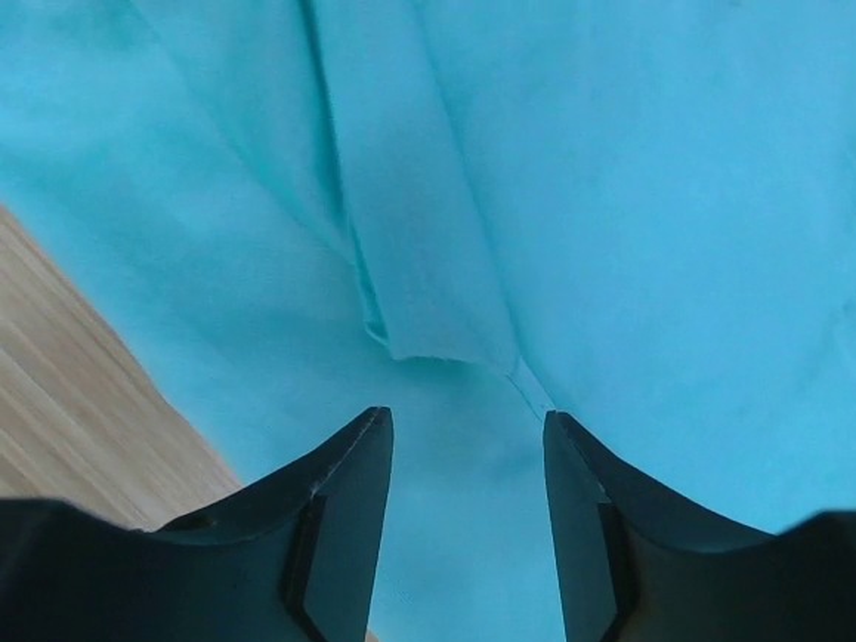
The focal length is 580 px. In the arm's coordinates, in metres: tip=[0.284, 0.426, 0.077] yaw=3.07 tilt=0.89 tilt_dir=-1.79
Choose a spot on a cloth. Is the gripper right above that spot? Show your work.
Cloth: pixel (655, 221)
Spot straight below the gripper: (437, 405)
Error right in the image: about 0.082 m
Error up in the image: about 0.070 m
Image right, in the arm's axes = (cos(yaw), sin(yaw)) = (cos(3.07), sin(3.07)) = (-0.997, 0.072)
Image up, in the arm's axes = (-sin(yaw), cos(yaw)) = (-0.072, -0.997)
Move = error right * image right + error up * image up = 0.082 * (-0.997, 0.072) + 0.070 * (-0.072, -0.997) = (-0.087, -0.064) m
New position = tip + move = (0.284, 0.426) + (-0.087, -0.064) = (0.197, 0.362) m
Distance to move = sqrt((-0.087)^2 + (-0.064)^2) = 0.108 m
Lined up (within 0.02 m)? 0.108 >= 0.02, so no
